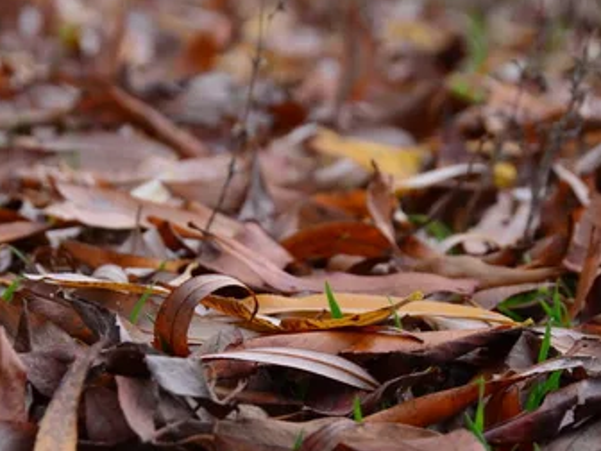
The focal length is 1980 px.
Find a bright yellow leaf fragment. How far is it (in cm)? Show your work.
Pixel: (371, 153)
Edge pixels: (312, 140), (423, 163)
Span in the image = sqrt((423 - 312)^2 + (163 - 140)^2) = 113 px
Physical span: about 5.4 cm
Depth = focal length * physical span / span in the image = 1980 * 5.4 / 113 = 94.6 cm
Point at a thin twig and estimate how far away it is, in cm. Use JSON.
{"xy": [242, 122], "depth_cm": 83.7}
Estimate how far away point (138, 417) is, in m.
0.627
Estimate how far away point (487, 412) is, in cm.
66.4
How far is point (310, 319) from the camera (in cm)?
70.4
